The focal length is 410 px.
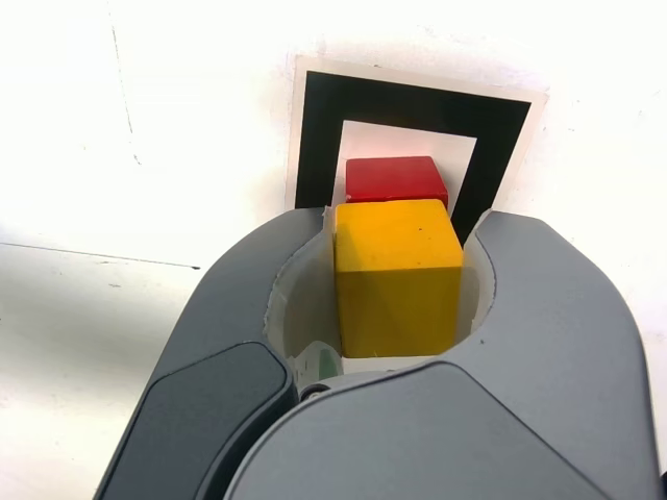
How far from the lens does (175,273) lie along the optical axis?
23.1 cm

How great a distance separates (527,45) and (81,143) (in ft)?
0.660

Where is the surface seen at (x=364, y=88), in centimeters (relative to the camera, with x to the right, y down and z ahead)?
(1.4, -6.9, 17.3)

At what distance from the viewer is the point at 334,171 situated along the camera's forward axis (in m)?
0.195

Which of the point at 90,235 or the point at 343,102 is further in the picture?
the point at 90,235

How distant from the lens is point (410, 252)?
125 mm

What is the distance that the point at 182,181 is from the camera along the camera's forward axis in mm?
200

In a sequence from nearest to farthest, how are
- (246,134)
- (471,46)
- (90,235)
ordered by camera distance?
(471,46)
(246,134)
(90,235)

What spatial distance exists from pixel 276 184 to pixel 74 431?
0.923 ft

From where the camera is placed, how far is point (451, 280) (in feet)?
0.394

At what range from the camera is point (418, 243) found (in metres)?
0.129

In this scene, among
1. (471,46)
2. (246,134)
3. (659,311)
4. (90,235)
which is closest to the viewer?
(471,46)

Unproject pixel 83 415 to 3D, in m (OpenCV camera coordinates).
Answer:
(-0.190, 0.127, 0.310)

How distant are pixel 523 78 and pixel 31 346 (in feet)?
1.072

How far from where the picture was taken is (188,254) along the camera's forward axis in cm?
22.4

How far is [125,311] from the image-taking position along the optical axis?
0.817 ft

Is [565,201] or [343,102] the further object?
[565,201]

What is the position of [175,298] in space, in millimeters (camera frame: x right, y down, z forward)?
(-92, 29, 242)

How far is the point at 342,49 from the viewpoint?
0.165 metres

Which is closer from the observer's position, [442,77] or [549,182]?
[442,77]

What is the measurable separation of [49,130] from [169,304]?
0.110 meters

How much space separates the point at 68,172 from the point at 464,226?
7.87 inches
